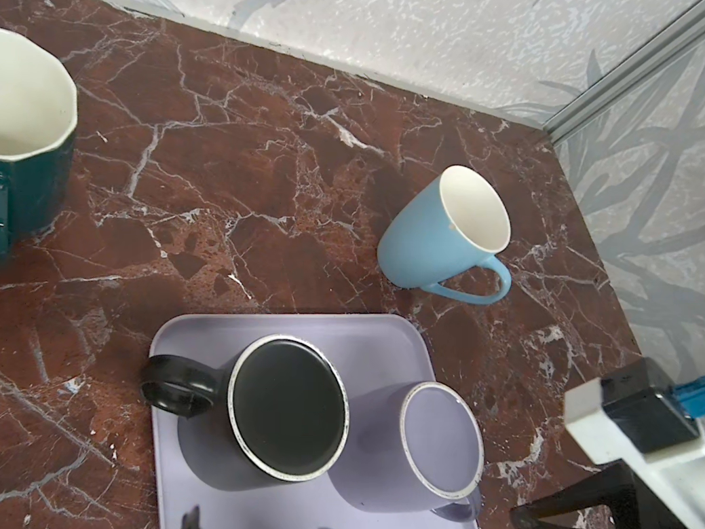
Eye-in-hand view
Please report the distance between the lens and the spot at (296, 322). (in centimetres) about 39.5 cm
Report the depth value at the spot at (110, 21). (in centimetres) about 42.3 cm
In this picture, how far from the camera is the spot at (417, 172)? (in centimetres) about 60.8 cm
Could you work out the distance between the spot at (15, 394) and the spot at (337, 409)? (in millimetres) about 206 mm
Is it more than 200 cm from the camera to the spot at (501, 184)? no
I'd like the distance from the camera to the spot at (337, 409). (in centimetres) about 27.6 cm
